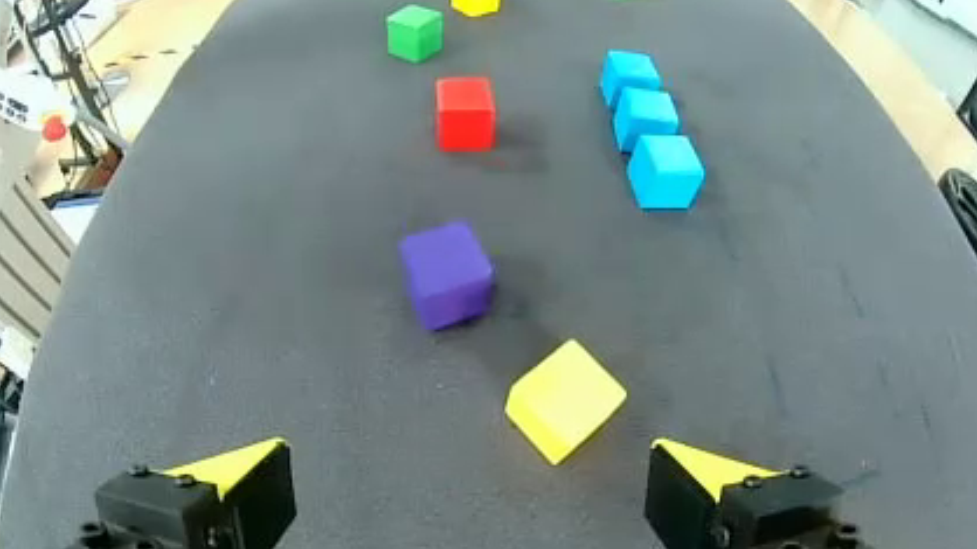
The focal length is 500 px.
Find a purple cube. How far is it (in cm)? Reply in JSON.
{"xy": [449, 269], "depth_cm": 19.2}
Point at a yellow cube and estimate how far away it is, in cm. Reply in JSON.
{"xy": [569, 395], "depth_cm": 16.5}
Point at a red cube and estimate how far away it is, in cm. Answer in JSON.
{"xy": [463, 99], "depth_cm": 25.6}
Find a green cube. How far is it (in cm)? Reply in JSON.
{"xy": [412, 24], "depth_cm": 30.6}
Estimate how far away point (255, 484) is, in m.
0.083
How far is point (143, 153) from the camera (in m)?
0.270
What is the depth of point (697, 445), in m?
0.186
